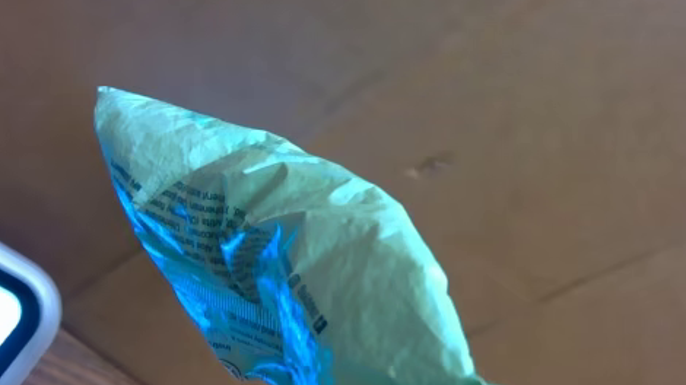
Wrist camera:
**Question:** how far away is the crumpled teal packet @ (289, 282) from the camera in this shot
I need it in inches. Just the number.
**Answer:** 3.1

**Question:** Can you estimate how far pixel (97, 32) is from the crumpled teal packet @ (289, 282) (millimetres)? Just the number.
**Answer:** 180

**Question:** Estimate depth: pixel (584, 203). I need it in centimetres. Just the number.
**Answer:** 21.0

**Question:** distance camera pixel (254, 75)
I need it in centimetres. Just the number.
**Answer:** 20.7

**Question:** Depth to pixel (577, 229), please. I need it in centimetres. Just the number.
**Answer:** 21.7

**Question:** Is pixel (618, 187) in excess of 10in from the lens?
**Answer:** No.

